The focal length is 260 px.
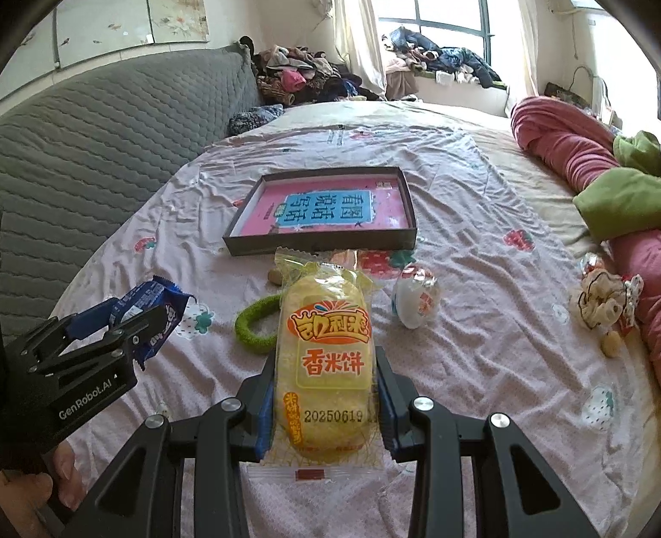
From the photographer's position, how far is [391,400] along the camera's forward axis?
0.248ft

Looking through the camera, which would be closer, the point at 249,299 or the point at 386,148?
the point at 249,299

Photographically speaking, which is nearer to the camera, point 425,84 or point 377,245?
point 377,245

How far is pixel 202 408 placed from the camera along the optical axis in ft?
0.702

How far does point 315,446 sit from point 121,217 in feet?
2.797

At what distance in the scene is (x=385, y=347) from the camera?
0.252 meters

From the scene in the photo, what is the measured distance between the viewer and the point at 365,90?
1850mm

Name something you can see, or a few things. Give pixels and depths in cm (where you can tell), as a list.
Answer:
- plush toy (600,304)
- green ring (254,326)
- yellow rice-cake packet (327,351): 9.4 cm
- shallow dark tray (322,245): 38.6 cm
- white-blue wrapped snack (416,300): 24.1 cm

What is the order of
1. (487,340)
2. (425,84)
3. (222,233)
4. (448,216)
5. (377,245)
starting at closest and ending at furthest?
(487,340)
(377,245)
(448,216)
(222,233)
(425,84)

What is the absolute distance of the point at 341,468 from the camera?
0.079m

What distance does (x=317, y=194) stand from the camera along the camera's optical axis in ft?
1.665

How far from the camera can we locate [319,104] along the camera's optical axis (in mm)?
1454

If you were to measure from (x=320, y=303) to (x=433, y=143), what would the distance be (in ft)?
2.473

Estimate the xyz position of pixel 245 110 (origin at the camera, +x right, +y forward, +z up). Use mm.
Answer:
(-504, 1305, 962)

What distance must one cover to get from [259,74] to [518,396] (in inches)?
83.96

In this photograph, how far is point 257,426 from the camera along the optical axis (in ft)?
0.215

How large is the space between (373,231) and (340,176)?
232 mm

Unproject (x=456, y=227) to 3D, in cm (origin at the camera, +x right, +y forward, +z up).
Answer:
(20.5, 38.9, 6.9)
